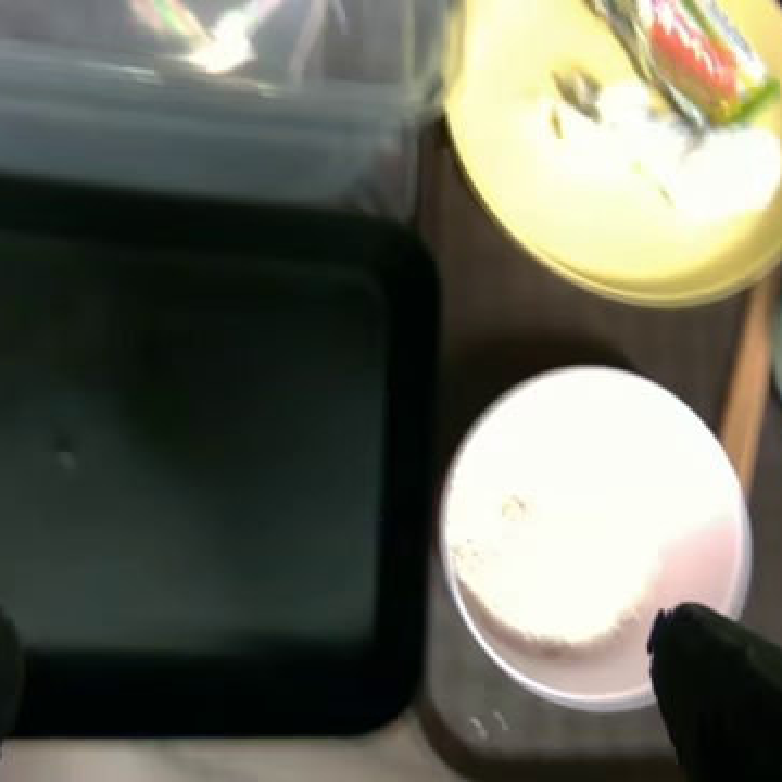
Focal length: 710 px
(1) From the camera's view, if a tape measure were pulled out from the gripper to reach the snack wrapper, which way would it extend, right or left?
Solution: right
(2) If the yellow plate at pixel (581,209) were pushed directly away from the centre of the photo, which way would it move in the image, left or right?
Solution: right
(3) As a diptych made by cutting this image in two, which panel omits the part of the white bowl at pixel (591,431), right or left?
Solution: left
